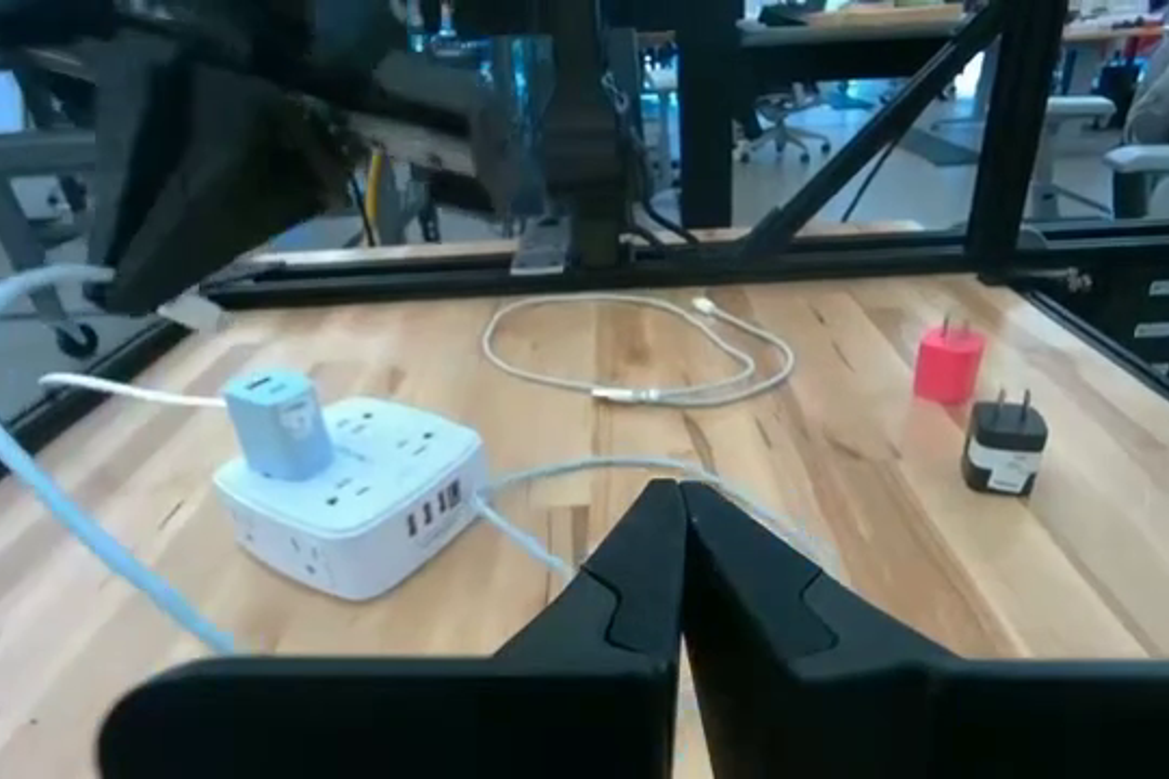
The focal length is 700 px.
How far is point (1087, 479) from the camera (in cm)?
37.5
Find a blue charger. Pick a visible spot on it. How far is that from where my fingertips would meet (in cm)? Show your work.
Where the fingertips would meet: pixel (686, 516), depth: about 11.0 cm
Blue charger: pixel (273, 423), depth: about 30.7 cm
Forward = object depth - fingertip depth = 30.7 - 11.0 = 19.7 cm
Right of the fingertips: about -16.2 cm
Down from the fingertips: about -0.6 cm
Straight-line distance = sqrt(forward^2 + right^2 + down^2) = sqrt(19.7^2 + (-16.2)^2 + (-0.6)^2) = 25.5 cm
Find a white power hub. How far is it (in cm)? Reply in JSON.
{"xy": [351, 496], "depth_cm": 31.6}
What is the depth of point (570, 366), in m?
0.53
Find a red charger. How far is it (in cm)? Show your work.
Position in the image: (944, 360)
Opposite edges: (937, 402), (956, 324)
Apparent size = sqrt((956 - 937)^2 + (402 - 324)^2) = 80 px
Physical size: about 5.2 cm
Depth = focal length * physical size / apparent size = 700 * 5.2 / 80 = 45.5 cm
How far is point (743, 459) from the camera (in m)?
0.41
